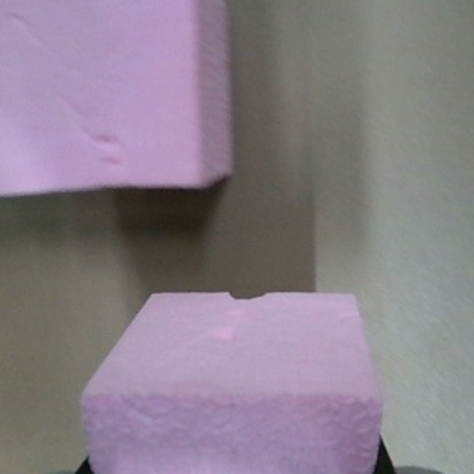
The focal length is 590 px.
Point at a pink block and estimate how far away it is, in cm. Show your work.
Position in the image: (230, 412)
Edges: (88, 436), (377, 436)
Apparent span = 377 - 88 = 289 px
True span ≈ 5.7 cm
Distance = focal length × true span / apparent span = 590 × 5.7 / 289 = 11.6 cm
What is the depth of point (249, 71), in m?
0.216
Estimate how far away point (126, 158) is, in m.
0.159
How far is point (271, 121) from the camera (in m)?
0.218
